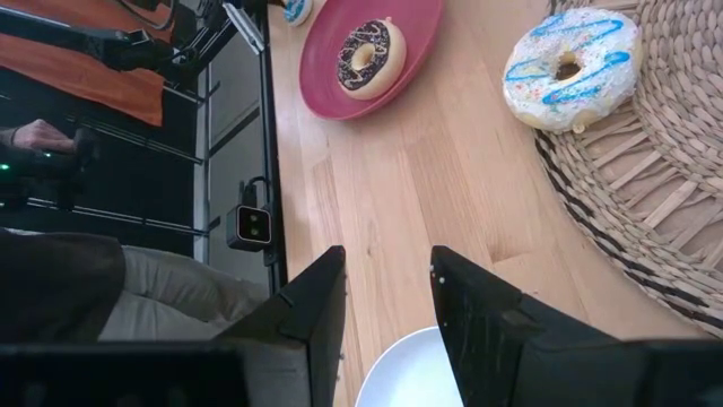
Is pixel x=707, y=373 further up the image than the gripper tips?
No
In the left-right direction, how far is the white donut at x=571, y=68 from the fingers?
13.2 centimeters right
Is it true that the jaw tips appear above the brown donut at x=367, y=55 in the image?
No
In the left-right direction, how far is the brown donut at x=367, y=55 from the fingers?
0.4 centimeters left
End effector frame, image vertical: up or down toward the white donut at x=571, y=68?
Up
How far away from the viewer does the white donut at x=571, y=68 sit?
24.5 centimeters
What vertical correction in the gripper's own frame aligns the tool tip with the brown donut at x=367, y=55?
6.4 centimeters up
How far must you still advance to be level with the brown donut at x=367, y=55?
31.5 centimeters
